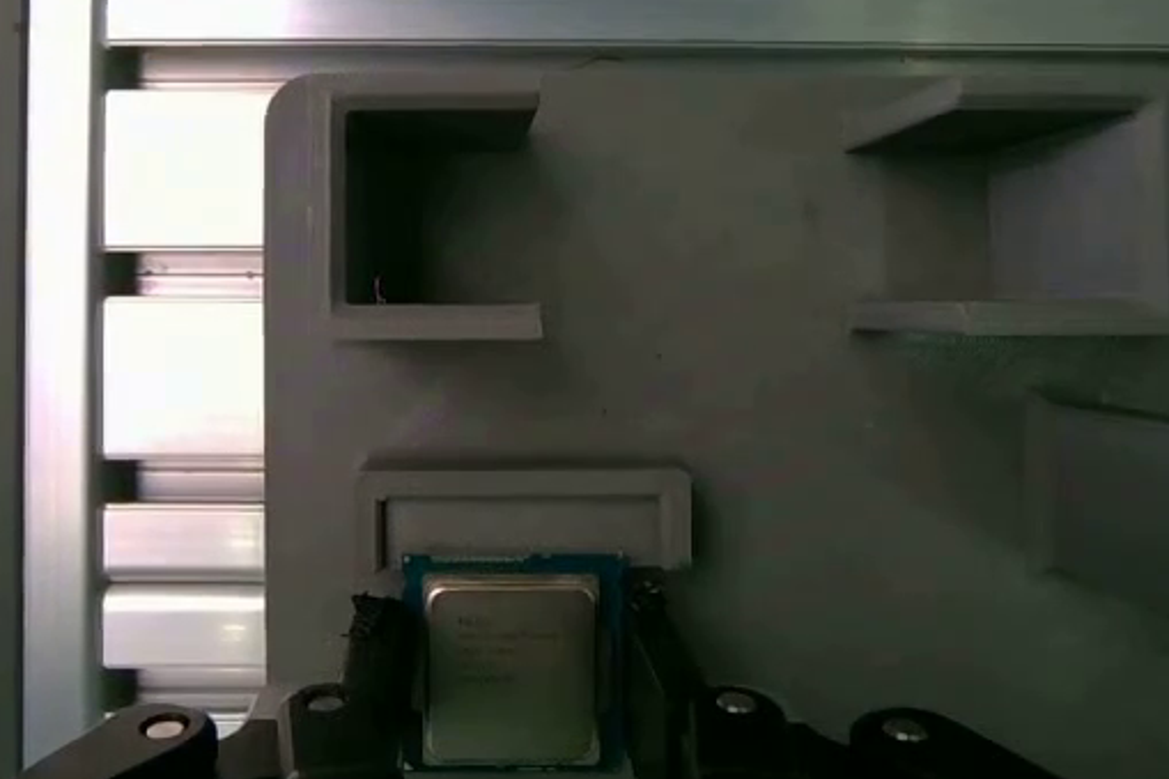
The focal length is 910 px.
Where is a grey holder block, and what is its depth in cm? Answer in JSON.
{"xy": [1034, 194], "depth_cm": 15.4}
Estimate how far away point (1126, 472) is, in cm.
14.7
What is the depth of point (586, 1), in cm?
17.6
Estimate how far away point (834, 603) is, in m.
0.168
